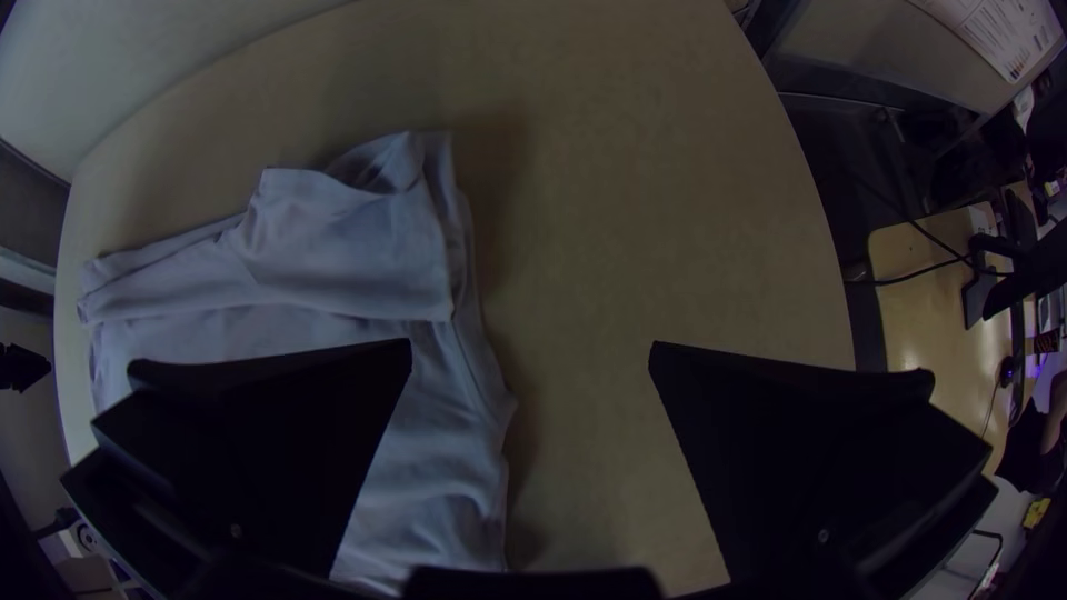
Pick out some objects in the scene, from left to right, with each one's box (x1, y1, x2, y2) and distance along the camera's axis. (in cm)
- wooden desk: [56, 0, 854, 594]; 28.2 cm
- light gray shirt: [78, 133, 516, 594]; 23.8 cm

